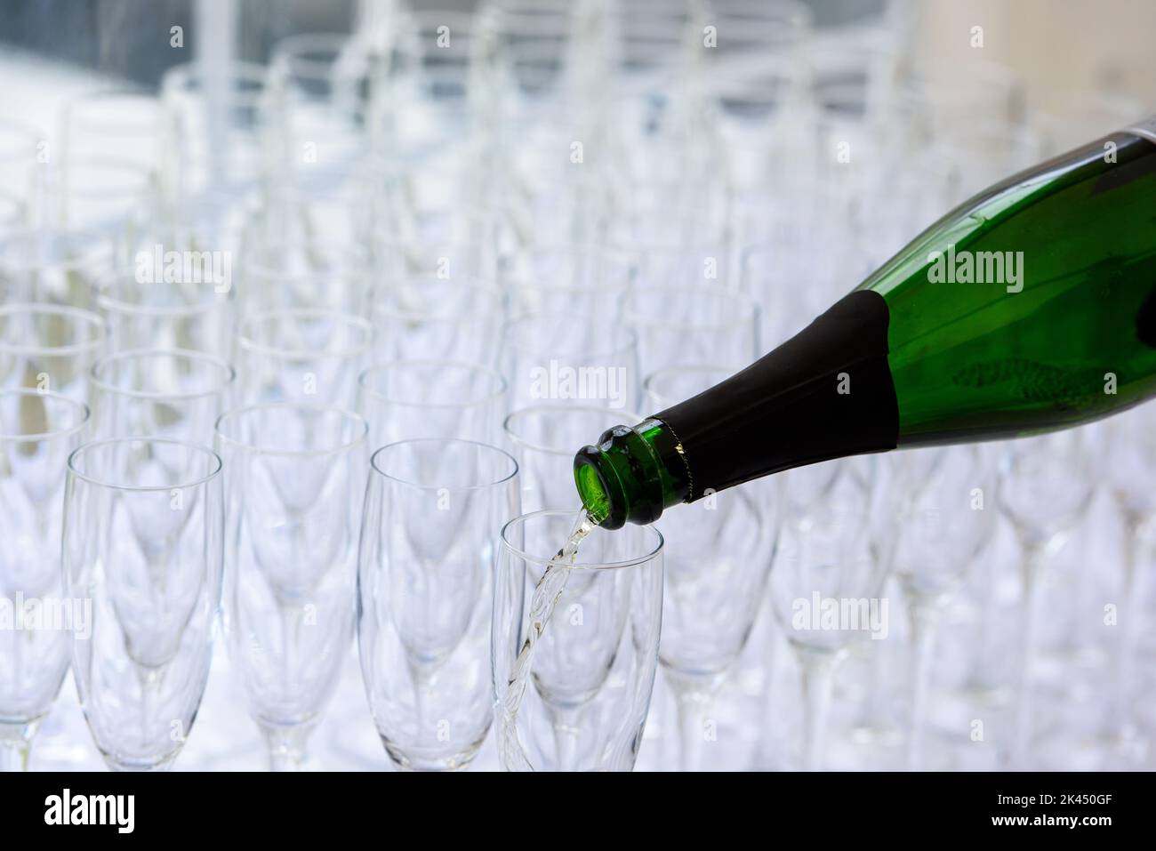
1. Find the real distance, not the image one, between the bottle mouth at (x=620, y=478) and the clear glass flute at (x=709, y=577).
About 9.6 cm.
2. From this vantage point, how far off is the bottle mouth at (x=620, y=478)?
About 75.5 cm.
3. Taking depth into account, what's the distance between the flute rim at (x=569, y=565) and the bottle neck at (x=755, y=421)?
About 10.2 cm.
